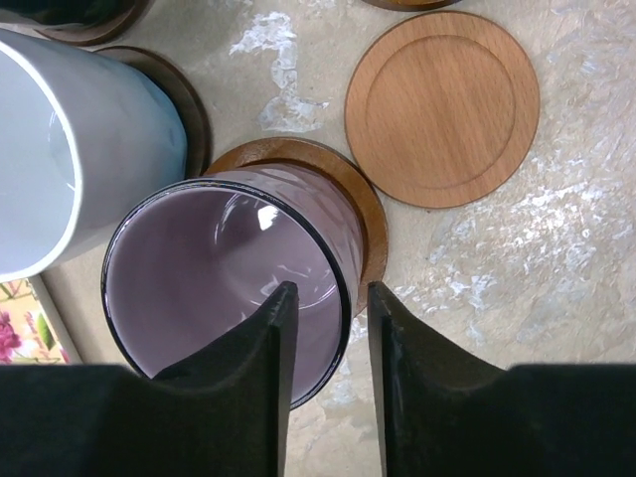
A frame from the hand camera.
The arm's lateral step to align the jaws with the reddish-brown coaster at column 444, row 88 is 52 millimeters right.
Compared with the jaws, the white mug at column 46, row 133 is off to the left.
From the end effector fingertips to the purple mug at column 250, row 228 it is 91 millimeters.
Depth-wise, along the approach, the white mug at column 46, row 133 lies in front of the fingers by 101 millimeters.
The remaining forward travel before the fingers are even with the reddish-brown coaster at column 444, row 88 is 101 millimeters.
